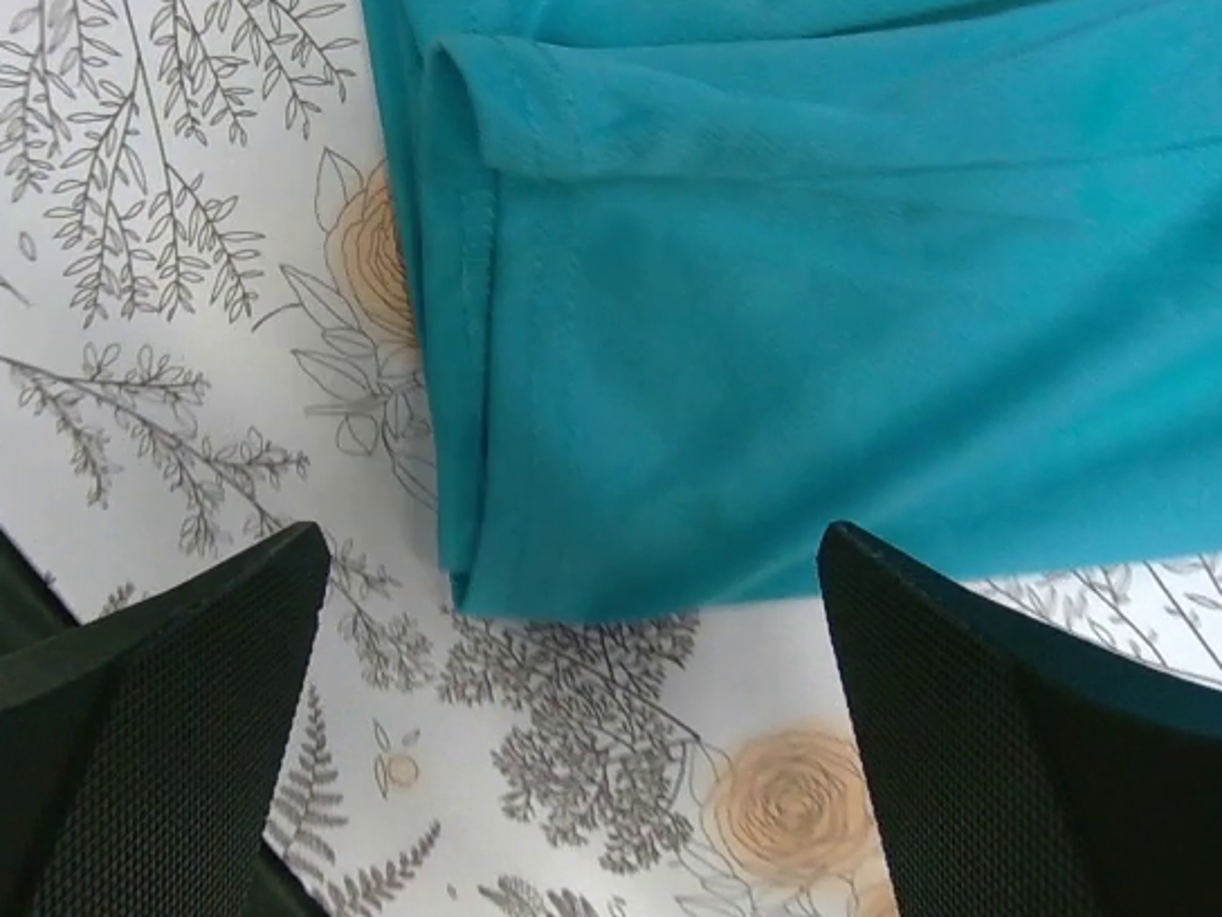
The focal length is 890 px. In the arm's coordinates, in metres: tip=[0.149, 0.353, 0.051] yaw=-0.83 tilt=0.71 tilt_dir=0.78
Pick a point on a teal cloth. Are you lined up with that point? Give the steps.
Teal cloth: at (863, 201)
Spot straight below the gripper: (576, 503)
Offset right in the picture ≈ 0.053 m
Offset up in the picture ≈ 0.058 m
Picture right, in the arm's axes = (cos(yaw), sin(yaw)) = (cos(-0.83), sin(-0.83)) = (0.675, -0.738)
Picture up, in the arm's axes = (-sin(yaw), cos(yaw)) = (0.738, 0.675)
Move = offset right × picture right + offset up × picture up = 0.053 × (0.675, -0.738) + 0.058 × (0.738, 0.675) = (0.079, 0.000) m
Target = tip + move = (0.149, 0.353) + (0.079, 0.000) = (0.228, 0.353) m
Length of the move = √(0.079² + 0.000²) = 0.079 m
Lined up (within 0.02 m)? 0.079 ≥ 0.02, so no
